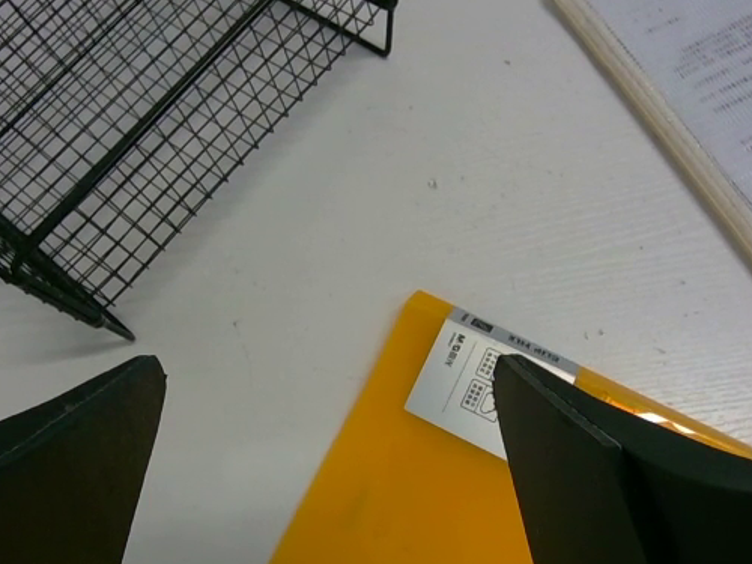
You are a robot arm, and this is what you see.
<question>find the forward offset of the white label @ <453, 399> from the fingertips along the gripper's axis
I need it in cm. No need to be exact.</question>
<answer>7</answer>
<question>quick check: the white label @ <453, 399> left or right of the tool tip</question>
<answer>right</answer>
